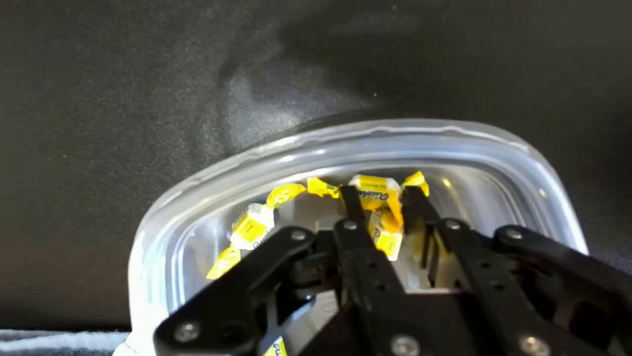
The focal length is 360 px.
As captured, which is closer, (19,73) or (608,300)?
(608,300)

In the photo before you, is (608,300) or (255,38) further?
(255,38)

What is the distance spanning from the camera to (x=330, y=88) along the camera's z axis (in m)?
0.173

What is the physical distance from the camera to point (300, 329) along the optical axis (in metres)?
0.197

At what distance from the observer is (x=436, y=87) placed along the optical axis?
169mm

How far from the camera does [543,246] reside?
0.375 feet

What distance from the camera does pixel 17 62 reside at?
182 mm

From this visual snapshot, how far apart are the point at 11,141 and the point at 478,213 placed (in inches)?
9.36

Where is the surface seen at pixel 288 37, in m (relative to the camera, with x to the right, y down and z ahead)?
(-0.014, -0.066, 0.170)

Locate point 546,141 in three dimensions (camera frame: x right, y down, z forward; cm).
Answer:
(10.7, -1.8, 17.0)

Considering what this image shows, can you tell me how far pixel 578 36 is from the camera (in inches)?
6.32

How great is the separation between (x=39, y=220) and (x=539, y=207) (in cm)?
24.8

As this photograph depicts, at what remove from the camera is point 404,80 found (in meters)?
0.170

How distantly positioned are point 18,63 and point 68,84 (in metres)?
0.027

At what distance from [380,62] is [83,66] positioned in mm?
146

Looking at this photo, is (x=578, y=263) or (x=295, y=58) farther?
(x=295, y=58)

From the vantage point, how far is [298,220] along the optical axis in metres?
0.186
